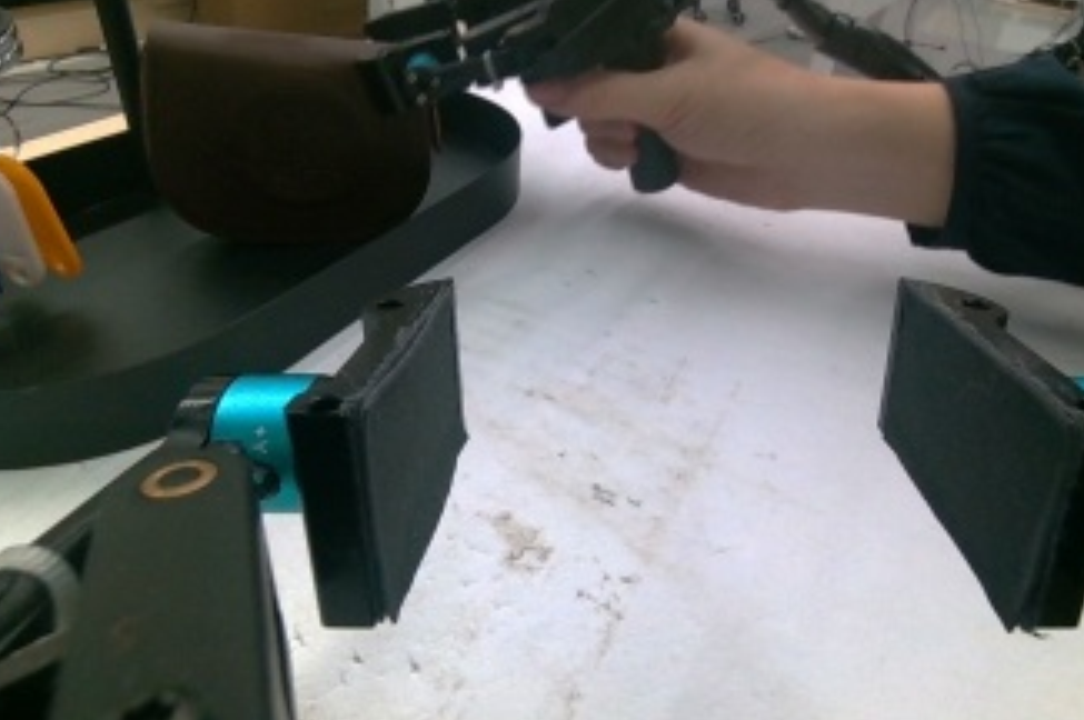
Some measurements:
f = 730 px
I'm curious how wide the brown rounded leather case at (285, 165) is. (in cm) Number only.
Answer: 10.7
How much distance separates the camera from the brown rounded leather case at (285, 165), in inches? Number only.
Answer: 11.5
